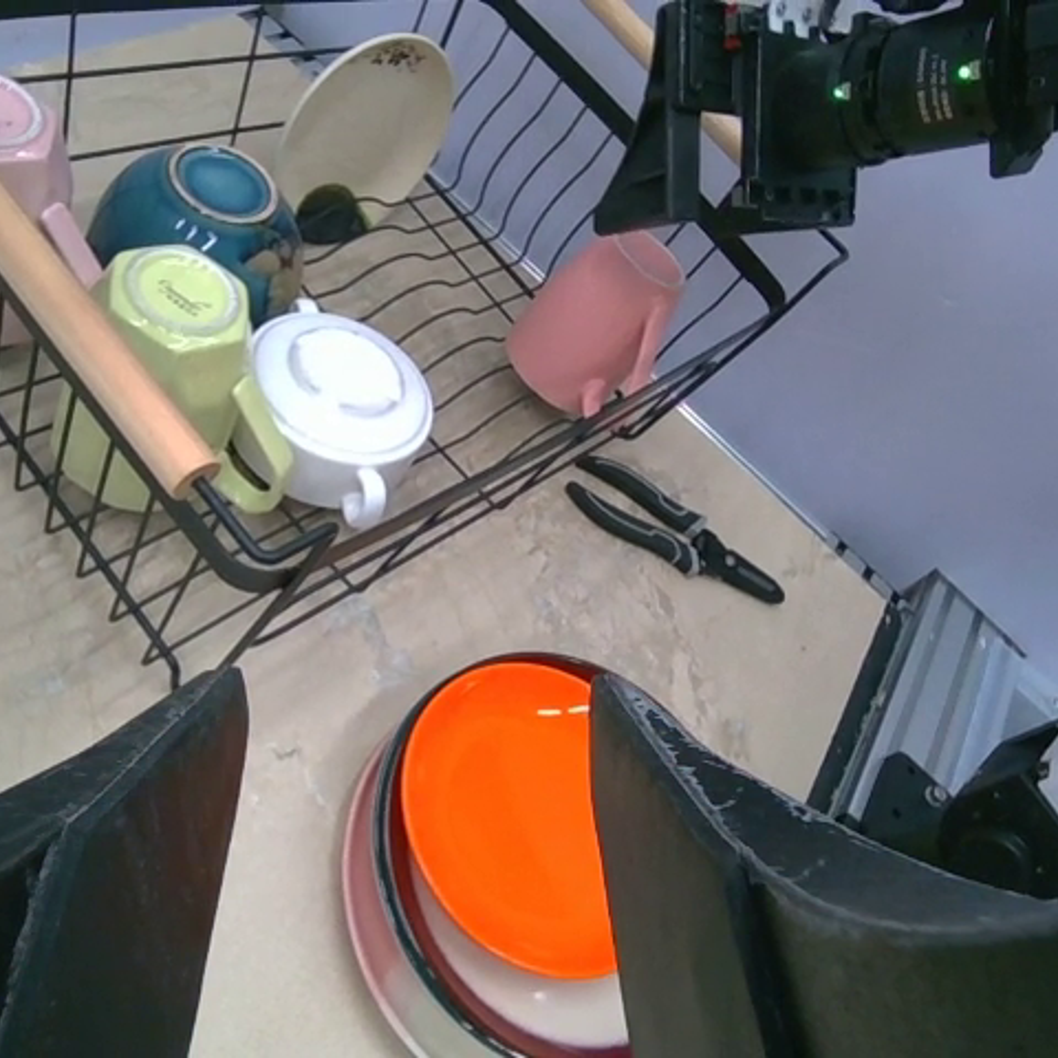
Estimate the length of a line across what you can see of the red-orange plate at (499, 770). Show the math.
Physical size ≈ 13.8 cm
Edges: (486, 666), (516, 964)
Apparent size = √((516 - 486)² + (964 - 666)²) = 300 px
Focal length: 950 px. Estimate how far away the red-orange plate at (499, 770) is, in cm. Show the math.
Distance = focal length × physical size / apparent size = 950 × 13.8 / 300 = 43.7 cm
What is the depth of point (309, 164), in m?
0.62
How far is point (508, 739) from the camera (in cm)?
47.5
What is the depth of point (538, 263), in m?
0.76
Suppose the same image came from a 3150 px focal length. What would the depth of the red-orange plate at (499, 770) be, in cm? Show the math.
Distance = focal length × physical size / apparent size = 3150 × 13.8 / 300 = 144.9 cm
